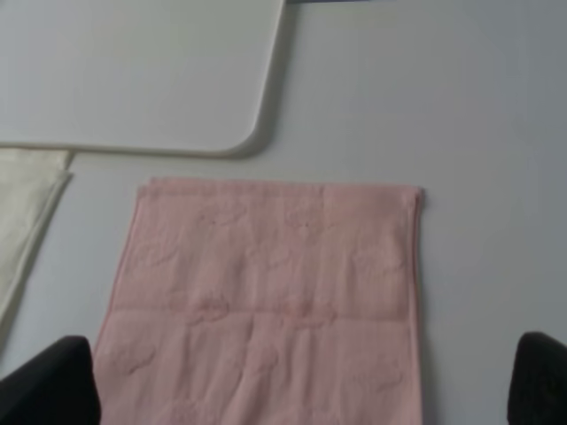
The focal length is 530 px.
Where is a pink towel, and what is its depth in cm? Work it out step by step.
Location: (262, 309)
Opposite edges: (111, 301), (415, 301)
Size in pixels = 415 − 111 = 304 px
True size ≈ 23.5 cm
Depth = focal length × true size / size in pixels = 530 × 23.5 / 304 = 41.0 cm
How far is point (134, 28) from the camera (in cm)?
59.6
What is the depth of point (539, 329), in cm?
37.6
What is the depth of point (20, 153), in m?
0.52
